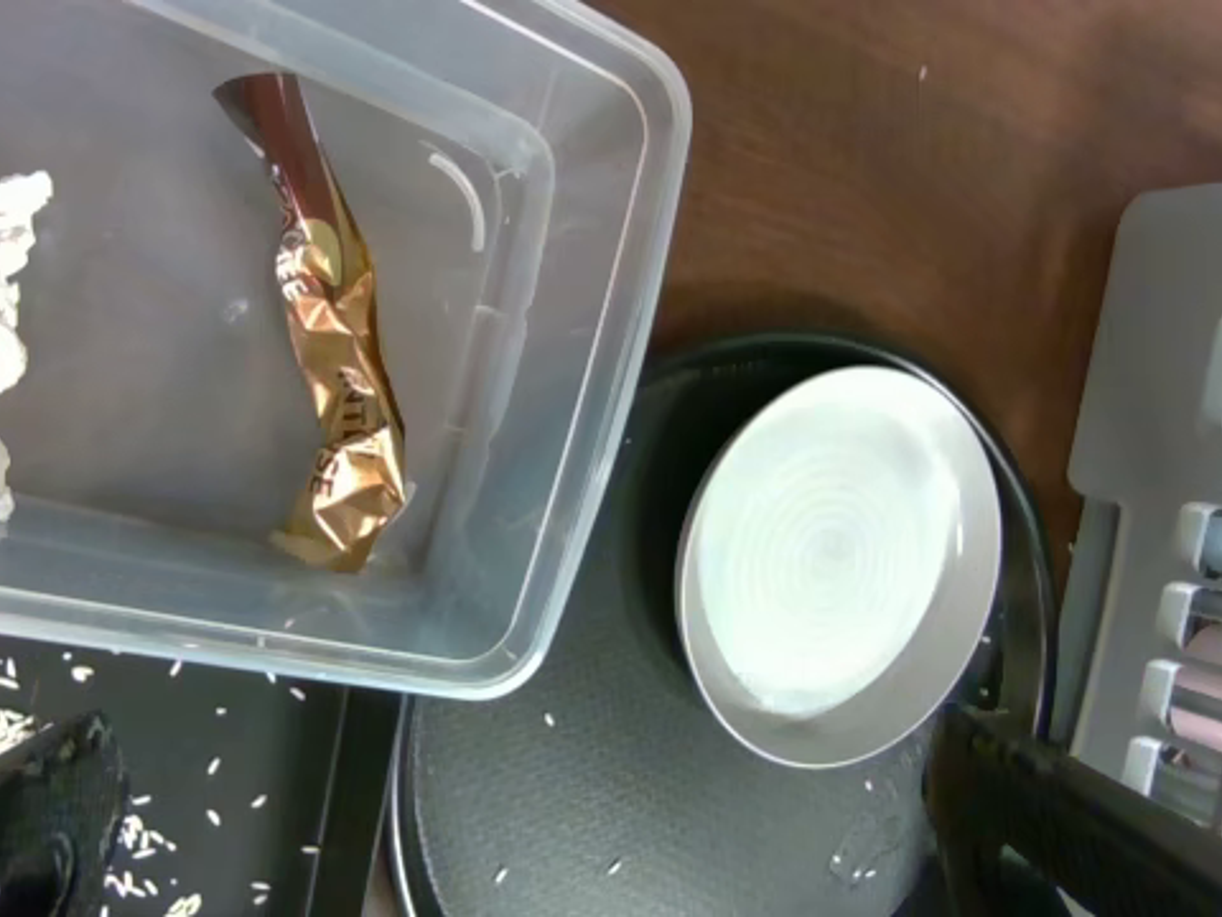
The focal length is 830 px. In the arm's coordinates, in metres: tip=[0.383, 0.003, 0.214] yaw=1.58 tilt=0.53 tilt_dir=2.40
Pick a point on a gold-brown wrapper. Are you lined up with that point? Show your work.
Gold-brown wrapper: at (352, 500)
Spot straight below the gripper: (310, 516)
Offset right in the picture ≈ 0.013 m
Offset up in the picture ≈ 0.006 m
Picture right, in the arm's axes = (cos(yaw), sin(yaw)) = (cos(1.58), sin(1.58)) = (-0.009, 1.000)
Picture up, in the arm's axes = (-sin(yaw), cos(yaw)) = (-1.000, -0.009)
Move = offset right * picture right + offset up * picture up = 0.013 * (-0.009, 1.000) + 0.006 * (-1.000, -0.009) = (-0.006, 0.013) m
New position = tip + move = (0.383, 0.003) + (-0.006, 0.013) = (0.377, 0.016) m
Length of the move = sqrt((-0.006)^2 + 0.013^2) = 0.014 m
Lined up (within 0.02 m)? 0.014 < 0.02, so yes
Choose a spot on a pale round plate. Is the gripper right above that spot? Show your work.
Pale round plate: at (838, 564)
Spot straight below the gripper: (310, 516)
Offset right in the picture ≈ 0.251 m
Offset up in the picture ≈ -0.038 m
Picture right, in the arm's axes = (cos(yaw), sin(yaw)) = (cos(1.58), sin(1.58)) = (-0.009, 1.000)
Picture up, in the arm's axes = (-sin(yaw), cos(yaw)) = (-1.000, -0.009)
Move = offset right * picture right + offset up * picture up = 0.251 * (-0.009, 1.000) + (-0.038) * (-1.000, -0.009) = (0.036, 0.251) m
New position = tip + move = (0.383, 0.003) + (0.036, 0.251) = (0.419, 0.254) m
Length of the move = sqrt(0.036^2 + 0.251^2) = 0.254 m
Lined up (within 0.02 m)? 0.254 >= 0.02, so no
